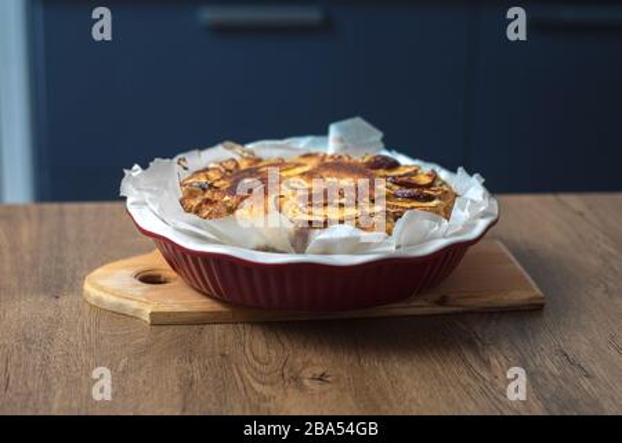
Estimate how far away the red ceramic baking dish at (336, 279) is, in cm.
91.5
